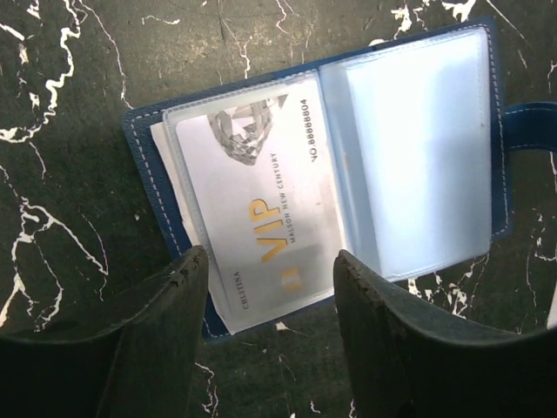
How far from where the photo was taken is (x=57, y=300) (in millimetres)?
149

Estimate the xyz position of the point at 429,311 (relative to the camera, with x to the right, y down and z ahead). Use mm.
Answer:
(35, 24, 87)

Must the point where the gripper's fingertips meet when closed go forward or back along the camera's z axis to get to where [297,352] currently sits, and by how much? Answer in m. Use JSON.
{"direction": "forward", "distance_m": 0.033}

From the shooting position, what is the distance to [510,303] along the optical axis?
0.208 metres

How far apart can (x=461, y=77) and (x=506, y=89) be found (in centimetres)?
4.3

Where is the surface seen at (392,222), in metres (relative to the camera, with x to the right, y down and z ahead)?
(0.048, 0.006, 0.159)

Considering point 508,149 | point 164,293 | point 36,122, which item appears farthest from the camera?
point 508,149

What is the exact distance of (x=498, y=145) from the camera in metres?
0.171

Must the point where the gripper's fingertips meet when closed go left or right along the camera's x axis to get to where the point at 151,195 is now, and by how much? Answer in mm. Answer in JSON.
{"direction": "left", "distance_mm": 45}

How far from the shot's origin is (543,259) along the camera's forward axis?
0.675ft

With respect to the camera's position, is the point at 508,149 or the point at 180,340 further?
the point at 508,149

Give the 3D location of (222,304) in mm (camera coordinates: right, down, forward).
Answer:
(-23, 39, 154)

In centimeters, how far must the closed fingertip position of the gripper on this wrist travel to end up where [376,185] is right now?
5.2

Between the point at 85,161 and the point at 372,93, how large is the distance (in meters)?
0.111

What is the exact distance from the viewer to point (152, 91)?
0.139 m

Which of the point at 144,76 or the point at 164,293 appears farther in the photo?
the point at 144,76

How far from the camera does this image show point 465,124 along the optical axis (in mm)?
153

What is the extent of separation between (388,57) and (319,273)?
0.090m

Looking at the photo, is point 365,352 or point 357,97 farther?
point 357,97

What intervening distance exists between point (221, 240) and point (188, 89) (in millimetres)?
59

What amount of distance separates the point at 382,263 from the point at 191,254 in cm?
8.3

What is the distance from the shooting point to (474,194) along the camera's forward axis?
0.533 ft

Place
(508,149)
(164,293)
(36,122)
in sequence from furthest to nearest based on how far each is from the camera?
1. (508,149)
2. (36,122)
3. (164,293)

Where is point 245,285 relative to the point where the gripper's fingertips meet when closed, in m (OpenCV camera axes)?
(-0.010, 0.012, 0.005)

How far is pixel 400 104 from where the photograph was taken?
14.6 cm

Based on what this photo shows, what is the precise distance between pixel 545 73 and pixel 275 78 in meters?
0.131

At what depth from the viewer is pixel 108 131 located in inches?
5.45
